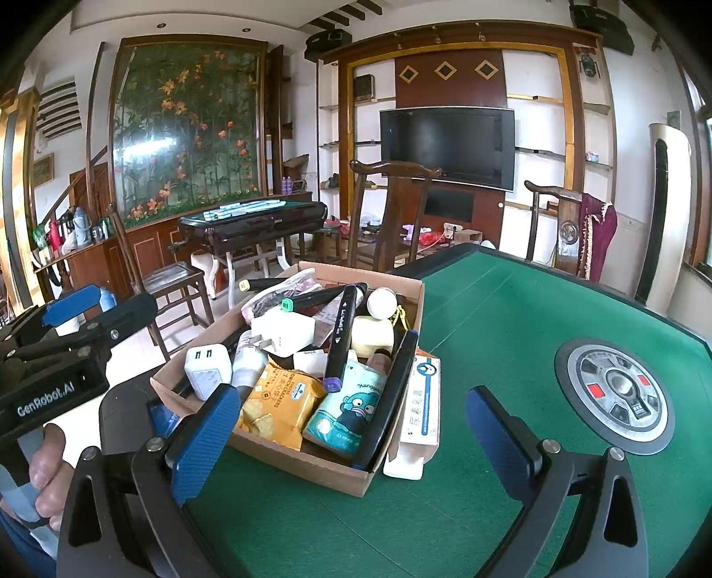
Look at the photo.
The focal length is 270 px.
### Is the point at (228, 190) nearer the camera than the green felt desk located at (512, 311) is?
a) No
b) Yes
a) No

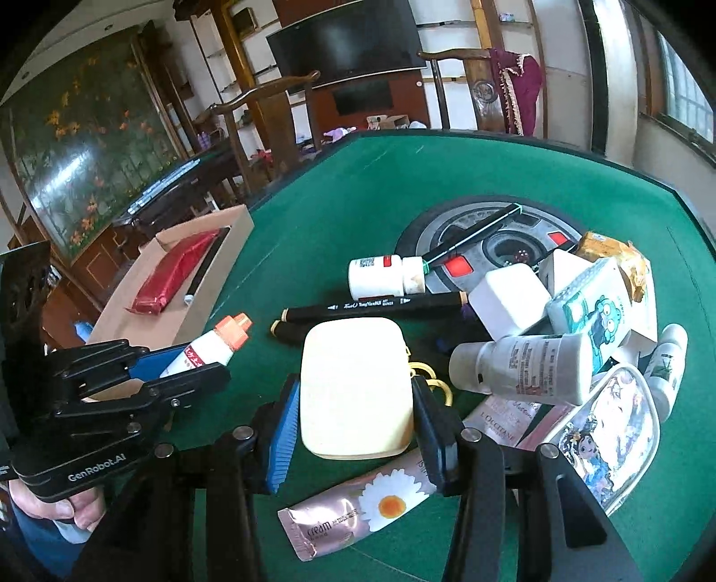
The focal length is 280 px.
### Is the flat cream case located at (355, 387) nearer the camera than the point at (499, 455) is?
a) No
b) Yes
a) No

